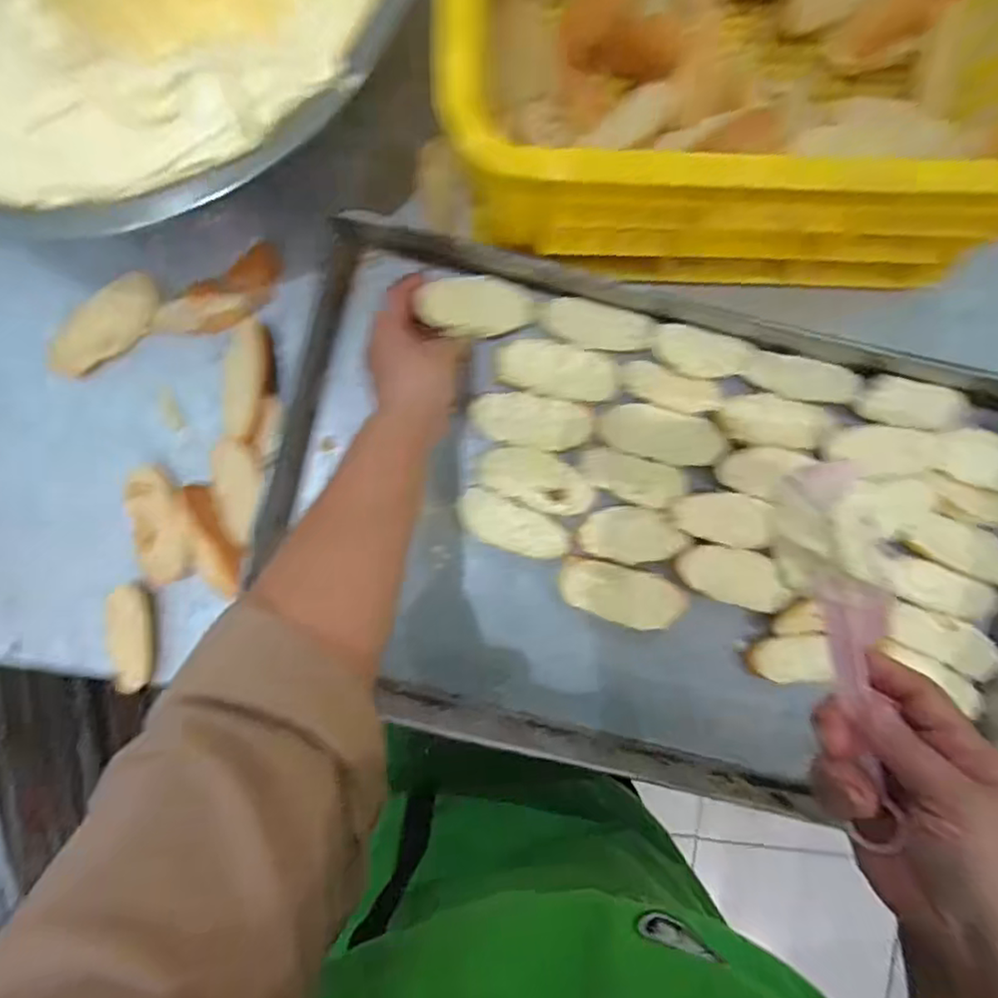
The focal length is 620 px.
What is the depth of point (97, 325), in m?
0.493
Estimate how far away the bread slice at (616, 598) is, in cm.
51.5
